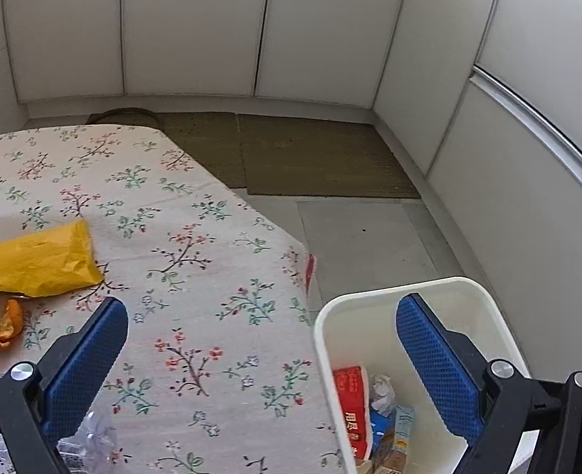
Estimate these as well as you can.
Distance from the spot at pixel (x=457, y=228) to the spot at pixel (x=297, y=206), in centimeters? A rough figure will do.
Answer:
Around 39 cm.
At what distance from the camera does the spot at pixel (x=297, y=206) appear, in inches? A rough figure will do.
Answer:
About 31 in from the camera.
